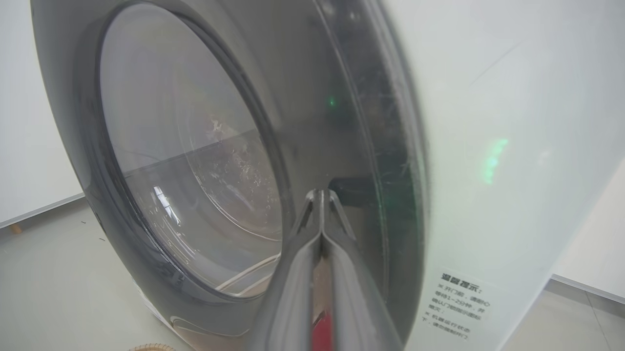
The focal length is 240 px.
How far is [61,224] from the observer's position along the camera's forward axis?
732mm

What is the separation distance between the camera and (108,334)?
18.71 inches

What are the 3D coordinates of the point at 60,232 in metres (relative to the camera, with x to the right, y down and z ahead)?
(-0.757, 0.175, 0.704)

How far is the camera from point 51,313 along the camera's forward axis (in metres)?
0.49

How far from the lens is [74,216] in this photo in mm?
775

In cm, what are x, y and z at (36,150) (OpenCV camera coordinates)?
(-84.7, -7.6, 71.1)

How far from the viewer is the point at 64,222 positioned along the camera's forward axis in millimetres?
742

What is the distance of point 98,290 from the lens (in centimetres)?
55.9

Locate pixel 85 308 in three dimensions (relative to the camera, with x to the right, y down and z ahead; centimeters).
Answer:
(-50.0, 30.1, 51.5)

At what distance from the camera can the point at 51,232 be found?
0.70 meters

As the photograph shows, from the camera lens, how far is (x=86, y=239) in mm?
694

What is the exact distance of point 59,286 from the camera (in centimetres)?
55.2
